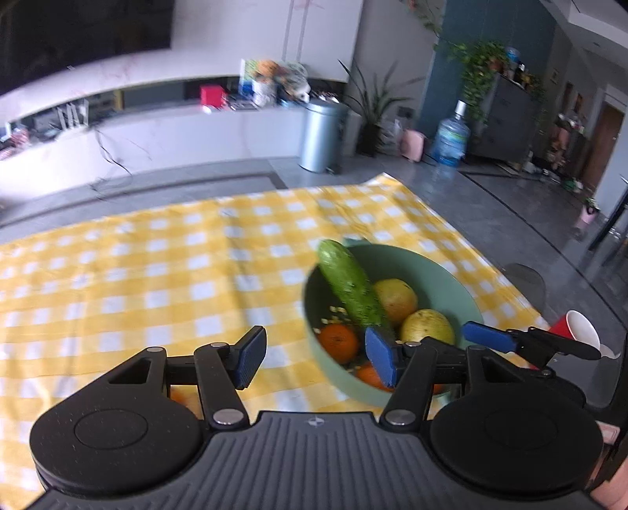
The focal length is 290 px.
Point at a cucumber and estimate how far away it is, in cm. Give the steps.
Location: (353, 286)
Edges: (335, 295), (367, 275)
Size in the image = √((367 - 335)² + (295 - 275)²) = 38 px
Real size ≈ 3.7 cm
Distance from the camera = focal length · real size / size in the image = 290 · 3.7 / 38 = 28.2 cm
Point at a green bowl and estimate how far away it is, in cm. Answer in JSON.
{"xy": [444, 275], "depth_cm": 33.0}
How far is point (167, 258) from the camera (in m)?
0.386
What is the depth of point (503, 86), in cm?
188.9
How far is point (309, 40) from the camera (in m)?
1.484
